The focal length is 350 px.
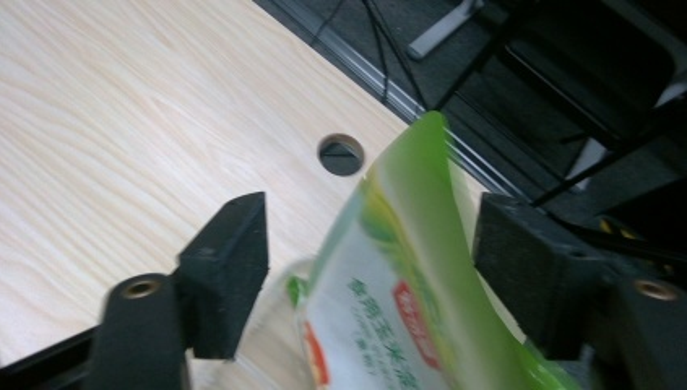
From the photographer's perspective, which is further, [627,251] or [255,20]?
[627,251]

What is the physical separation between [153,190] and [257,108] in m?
0.128

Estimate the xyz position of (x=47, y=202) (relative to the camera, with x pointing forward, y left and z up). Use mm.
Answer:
(281, 238, -6)

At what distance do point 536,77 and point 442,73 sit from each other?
528 mm

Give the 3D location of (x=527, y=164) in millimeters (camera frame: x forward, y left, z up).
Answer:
(1272, -662, 109)

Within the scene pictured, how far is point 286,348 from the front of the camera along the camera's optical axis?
0.283 meters

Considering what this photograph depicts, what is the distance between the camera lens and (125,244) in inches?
11.14

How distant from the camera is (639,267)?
1.189m

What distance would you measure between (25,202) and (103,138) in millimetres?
76

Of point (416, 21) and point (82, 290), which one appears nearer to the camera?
point (82, 290)

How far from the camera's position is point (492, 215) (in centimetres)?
9.0

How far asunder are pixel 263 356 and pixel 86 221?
0.179 m

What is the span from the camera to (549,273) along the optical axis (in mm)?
70

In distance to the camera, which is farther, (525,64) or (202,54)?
(525,64)

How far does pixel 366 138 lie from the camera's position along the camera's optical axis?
0.379 metres

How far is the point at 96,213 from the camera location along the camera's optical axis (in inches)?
11.28

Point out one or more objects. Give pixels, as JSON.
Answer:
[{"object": "pouch", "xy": [388, 293]}]

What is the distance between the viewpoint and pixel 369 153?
37.3 cm
